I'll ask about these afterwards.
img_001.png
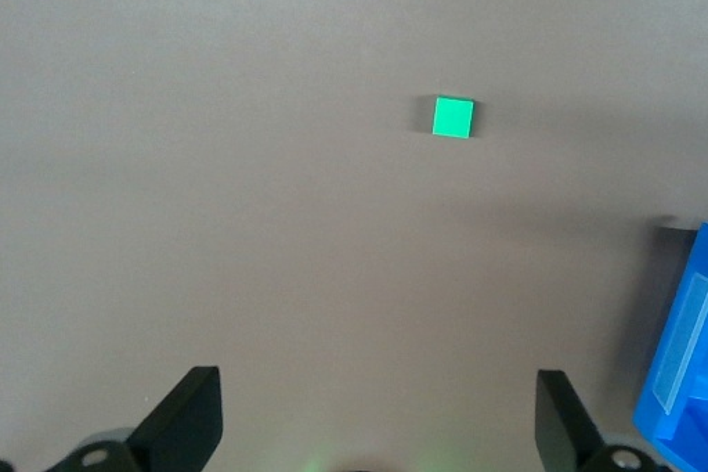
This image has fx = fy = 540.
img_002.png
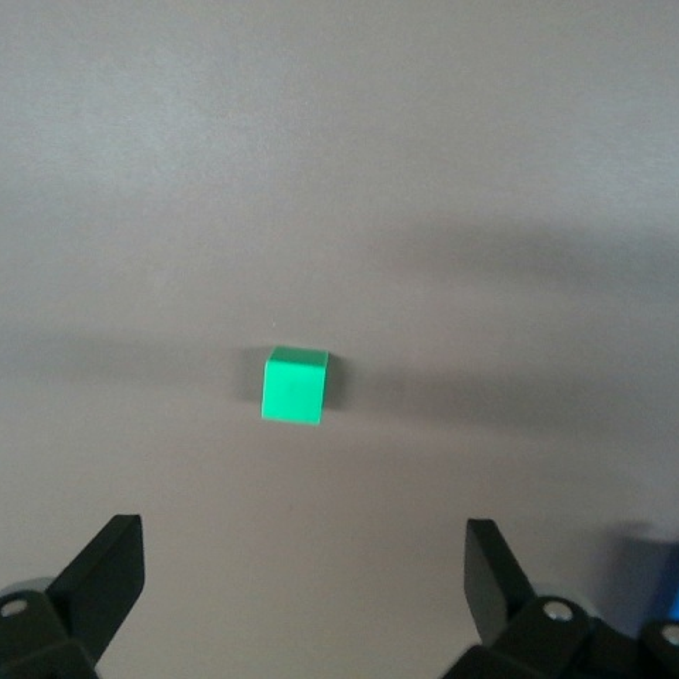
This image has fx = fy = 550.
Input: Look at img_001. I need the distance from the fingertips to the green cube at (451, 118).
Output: My estimate: 0.388 m.
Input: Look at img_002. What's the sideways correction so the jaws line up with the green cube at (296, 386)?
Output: It comes to 0.015 m left.
